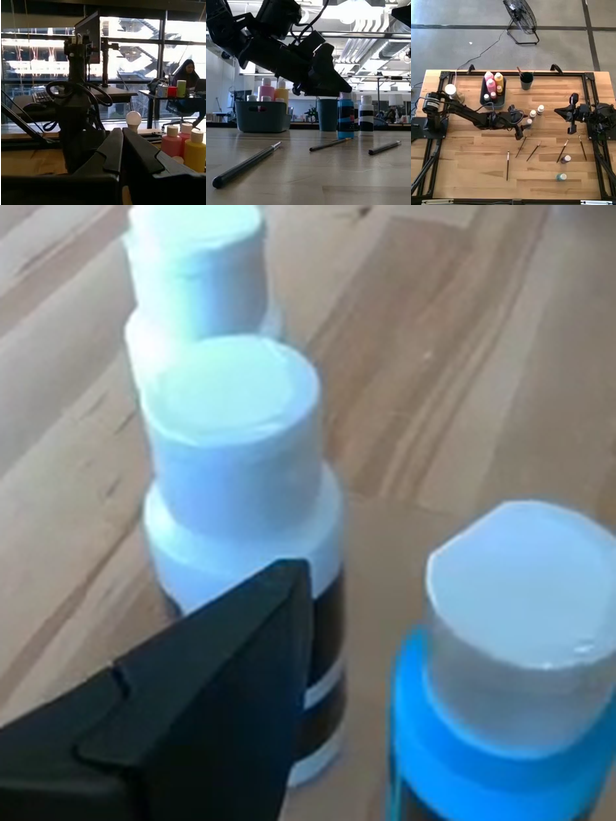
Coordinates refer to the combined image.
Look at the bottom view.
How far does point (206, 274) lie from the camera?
163 mm

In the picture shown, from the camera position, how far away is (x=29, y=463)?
0.876 feet

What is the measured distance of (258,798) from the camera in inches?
3.45

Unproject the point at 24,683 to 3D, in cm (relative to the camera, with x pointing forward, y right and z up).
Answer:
(21.4, -6.6, -4.0)

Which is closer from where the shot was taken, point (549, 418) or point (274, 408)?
point (274, 408)

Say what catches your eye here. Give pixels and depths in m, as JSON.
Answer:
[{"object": "blue bottle", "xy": [506, 711], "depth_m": 0.101}]

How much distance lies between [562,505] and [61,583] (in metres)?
0.14

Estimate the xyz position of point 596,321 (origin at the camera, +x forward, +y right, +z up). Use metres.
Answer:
(0.310, 0.110, 0.073)

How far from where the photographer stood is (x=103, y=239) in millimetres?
362

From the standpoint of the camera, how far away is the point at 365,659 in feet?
0.69

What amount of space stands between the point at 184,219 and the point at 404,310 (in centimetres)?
16.4

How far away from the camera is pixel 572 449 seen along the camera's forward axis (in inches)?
10.28

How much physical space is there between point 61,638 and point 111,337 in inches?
5.16

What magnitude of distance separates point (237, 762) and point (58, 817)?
0.100 ft

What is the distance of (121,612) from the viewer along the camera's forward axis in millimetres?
226

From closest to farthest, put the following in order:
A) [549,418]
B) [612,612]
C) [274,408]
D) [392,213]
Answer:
[612,612] < [274,408] < [549,418] < [392,213]

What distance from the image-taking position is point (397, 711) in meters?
0.12

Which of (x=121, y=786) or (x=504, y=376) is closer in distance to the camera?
(x=121, y=786)
